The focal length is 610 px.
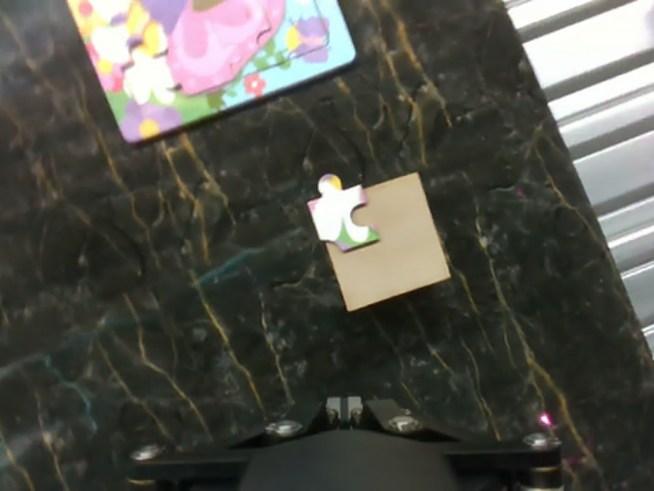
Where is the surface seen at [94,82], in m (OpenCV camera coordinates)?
(-0.137, -0.096, 0.372)

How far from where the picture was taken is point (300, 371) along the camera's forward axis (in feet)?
1.263

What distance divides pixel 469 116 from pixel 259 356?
0.648ft

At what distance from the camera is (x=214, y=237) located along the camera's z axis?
37.9 centimetres

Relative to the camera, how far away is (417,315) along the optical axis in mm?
384

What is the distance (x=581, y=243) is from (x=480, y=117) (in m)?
0.102

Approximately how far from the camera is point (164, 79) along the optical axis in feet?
1.209

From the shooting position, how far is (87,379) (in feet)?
1.255

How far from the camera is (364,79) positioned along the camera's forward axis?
0.375 m

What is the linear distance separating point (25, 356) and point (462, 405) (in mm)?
269

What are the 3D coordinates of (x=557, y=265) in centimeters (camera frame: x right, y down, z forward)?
(14.6, 1.2, 38.3)

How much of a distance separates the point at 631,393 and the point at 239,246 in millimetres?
266

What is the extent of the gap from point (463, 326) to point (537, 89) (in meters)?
0.154

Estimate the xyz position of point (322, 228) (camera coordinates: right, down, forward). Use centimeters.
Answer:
(-0.2, -0.9, 31.8)

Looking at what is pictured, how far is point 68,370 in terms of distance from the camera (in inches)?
15.04

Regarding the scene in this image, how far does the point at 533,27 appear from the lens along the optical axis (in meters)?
0.376

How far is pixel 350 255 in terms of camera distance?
322mm

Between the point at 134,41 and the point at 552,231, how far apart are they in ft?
0.914
